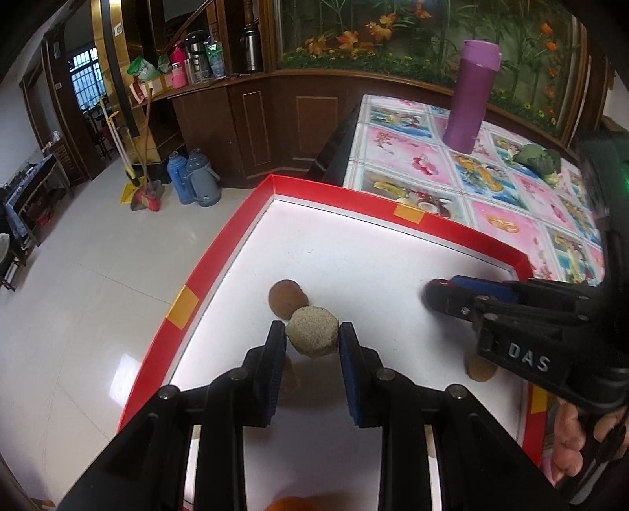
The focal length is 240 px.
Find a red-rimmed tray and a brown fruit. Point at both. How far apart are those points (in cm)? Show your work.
Red-rimmed tray: pixel (188, 291), depth ~ 13.6 cm
Brown fruit: pixel (285, 298), depth ~ 13.8 cm
Gap across the image ~ 6.1 cm
Depth gap = 13.8 - 13.6 = 0.2 cm
Distance = sqrt(gap across the image**2 + depth gap**2) = sqrt(6.1**2 + 0.2**2) = 6.1 cm
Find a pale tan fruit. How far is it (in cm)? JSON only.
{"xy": [312, 332], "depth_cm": 11.4}
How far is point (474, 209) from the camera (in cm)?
24.2
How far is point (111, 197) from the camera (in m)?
1.651
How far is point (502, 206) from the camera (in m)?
0.247
